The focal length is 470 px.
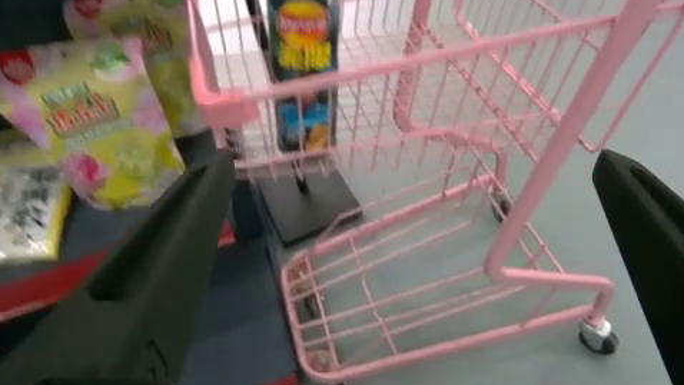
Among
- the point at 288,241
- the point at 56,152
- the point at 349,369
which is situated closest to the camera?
the point at 56,152

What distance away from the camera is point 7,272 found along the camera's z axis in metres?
0.58

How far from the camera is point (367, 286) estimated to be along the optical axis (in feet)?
3.57

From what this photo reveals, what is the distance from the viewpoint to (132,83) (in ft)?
1.76

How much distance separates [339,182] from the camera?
51.26 inches

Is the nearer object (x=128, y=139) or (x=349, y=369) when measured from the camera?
(x=128, y=139)

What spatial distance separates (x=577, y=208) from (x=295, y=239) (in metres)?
0.75

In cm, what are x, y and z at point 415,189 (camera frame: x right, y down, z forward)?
(20.4, -0.7, 130.2)

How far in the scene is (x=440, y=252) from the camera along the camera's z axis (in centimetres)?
114.6

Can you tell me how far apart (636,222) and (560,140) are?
44.5 centimetres

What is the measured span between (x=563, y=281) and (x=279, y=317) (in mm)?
525

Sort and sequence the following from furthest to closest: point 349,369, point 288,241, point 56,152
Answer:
point 288,241, point 349,369, point 56,152

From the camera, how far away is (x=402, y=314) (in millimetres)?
1035

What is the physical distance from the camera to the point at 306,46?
41.6cm

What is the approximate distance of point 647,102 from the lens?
4.881 ft

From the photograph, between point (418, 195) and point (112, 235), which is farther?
point (418, 195)

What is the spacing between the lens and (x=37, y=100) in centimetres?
54.2

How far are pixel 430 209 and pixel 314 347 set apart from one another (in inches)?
18.03

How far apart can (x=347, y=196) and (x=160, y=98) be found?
0.67 m

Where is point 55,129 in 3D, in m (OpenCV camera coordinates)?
(-0.327, -0.072, 0.559)

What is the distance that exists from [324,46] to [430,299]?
767 millimetres

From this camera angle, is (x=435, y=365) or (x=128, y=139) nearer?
(x=128, y=139)

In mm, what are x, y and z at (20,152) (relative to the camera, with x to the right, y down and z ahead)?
(-446, -56, 685)
